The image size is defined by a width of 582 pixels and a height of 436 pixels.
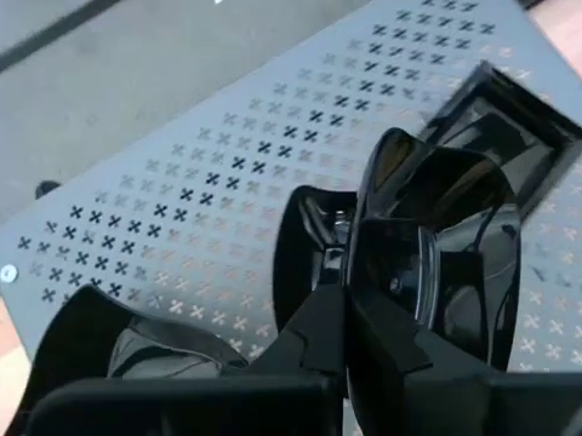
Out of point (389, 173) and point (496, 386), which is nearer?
point (496, 386)

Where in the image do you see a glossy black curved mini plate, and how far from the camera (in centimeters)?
[443,242], 12.2 centimeters

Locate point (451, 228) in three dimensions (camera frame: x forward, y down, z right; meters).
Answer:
(0.125, 0.003, 0.052)

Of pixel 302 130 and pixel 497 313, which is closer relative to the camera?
pixel 497 313

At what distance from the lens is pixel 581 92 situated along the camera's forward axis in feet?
0.640

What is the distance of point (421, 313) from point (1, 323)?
1.343 feet

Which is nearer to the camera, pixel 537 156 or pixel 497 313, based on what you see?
pixel 497 313

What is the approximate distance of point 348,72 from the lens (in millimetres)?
212

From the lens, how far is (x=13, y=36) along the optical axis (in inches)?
54.45

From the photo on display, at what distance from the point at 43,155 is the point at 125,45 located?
458 mm

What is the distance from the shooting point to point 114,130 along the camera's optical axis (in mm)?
1287

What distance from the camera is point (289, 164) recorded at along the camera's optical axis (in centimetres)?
20.6

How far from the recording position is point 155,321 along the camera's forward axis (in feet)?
0.581

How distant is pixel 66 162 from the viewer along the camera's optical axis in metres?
1.280

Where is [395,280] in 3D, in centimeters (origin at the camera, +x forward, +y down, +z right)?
(11.2, 1.8, 3.0)

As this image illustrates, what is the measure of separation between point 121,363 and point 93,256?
66 millimetres

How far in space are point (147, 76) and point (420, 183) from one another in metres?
1.369

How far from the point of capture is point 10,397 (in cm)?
35.5
